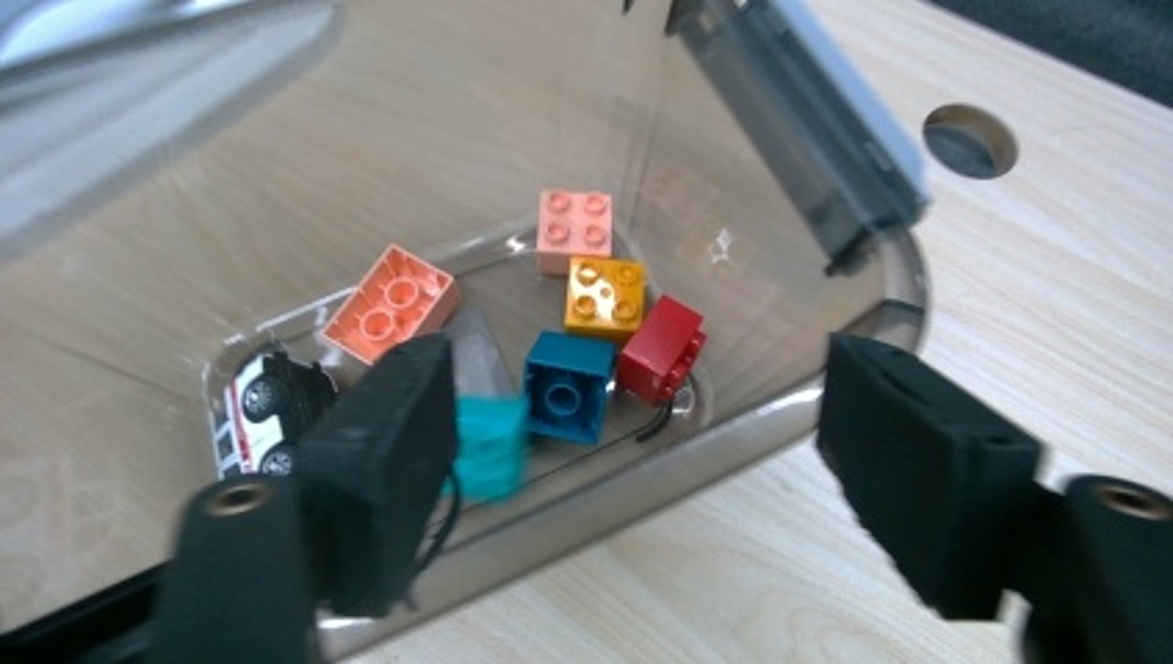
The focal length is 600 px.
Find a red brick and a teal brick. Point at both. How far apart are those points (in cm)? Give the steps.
Red brick: pixel (662, 349), depth ~ 22.8 cm
Teal brick: pixel (488, 446), depth ~ 22.1 cm
Offset across the image ~ 7.4 cm
Depth offset = 22.8 - 22.1 = 0.7 cm
Straight-line distance = sqrt(offset across the image**2 + depth offset**2) = sqrt(7.4**2 + 0.7**2) = 7.4 cm
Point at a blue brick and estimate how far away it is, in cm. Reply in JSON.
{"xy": [568, 388], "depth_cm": 23.6}
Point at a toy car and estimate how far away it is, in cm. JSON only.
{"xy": [264, 408], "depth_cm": 20.6}
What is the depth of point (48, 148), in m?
0.294
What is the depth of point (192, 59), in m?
0.316
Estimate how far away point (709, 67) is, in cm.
17.9
